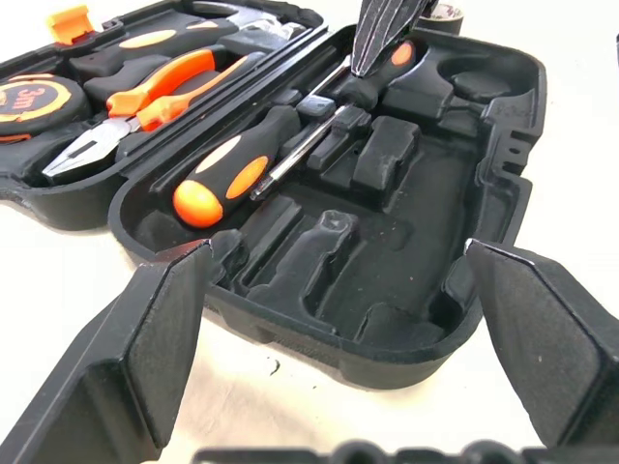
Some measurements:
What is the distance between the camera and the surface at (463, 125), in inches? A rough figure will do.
It's about 8 in away.
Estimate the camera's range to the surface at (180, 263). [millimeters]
Around 82 mm.
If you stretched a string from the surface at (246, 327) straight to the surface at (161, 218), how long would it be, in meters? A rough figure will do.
I get 0.07 m.
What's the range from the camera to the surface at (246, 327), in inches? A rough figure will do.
It's roughly 5 in from the lens.
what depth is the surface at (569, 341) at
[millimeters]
It's 65 mm away.
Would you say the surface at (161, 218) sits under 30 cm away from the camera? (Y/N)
Y.
